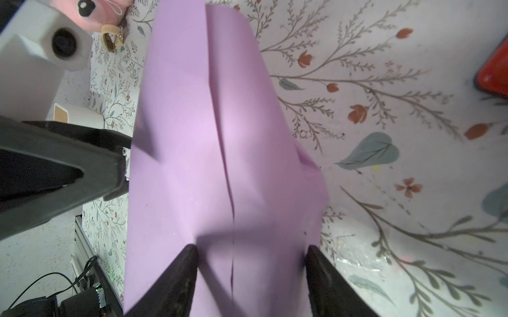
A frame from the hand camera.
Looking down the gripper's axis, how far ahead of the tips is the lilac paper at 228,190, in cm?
0.5 cm from the fingertips.
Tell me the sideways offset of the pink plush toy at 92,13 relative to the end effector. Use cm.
25.2 cm left to line up with the pink plush toy at 92,13.
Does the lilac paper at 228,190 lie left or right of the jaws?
The answer is left.
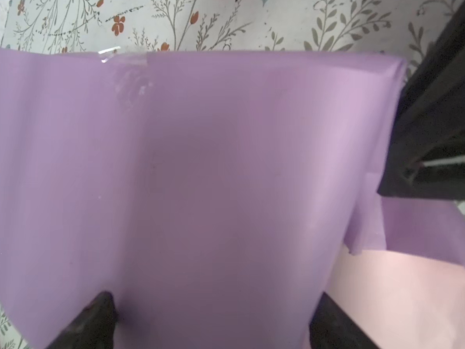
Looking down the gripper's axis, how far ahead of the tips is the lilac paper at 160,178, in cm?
1.2 cm from the fingertips.
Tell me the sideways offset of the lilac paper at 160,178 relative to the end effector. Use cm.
1.7 cm left to line up with the lilac paper at 160,178.
